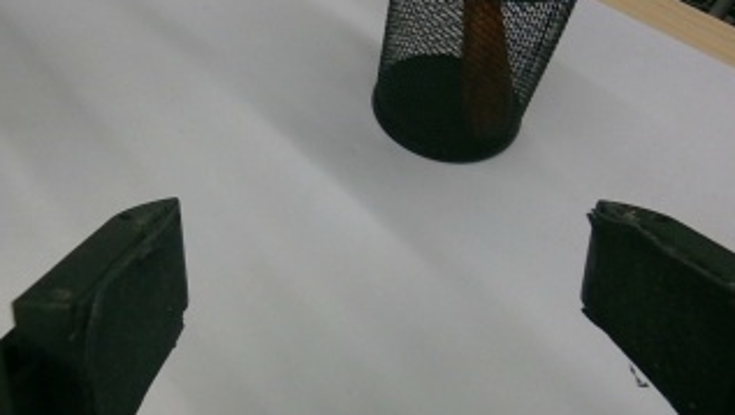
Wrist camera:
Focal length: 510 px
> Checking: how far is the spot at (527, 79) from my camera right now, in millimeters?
approximately 231 mm
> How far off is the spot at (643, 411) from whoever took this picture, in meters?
approximately 0.197 m
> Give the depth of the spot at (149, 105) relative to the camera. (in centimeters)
approximately 26.3 cm
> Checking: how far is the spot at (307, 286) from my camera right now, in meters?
approximately 0.212 m
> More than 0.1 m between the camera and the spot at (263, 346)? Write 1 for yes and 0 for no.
1
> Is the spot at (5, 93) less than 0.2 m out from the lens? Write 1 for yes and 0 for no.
0
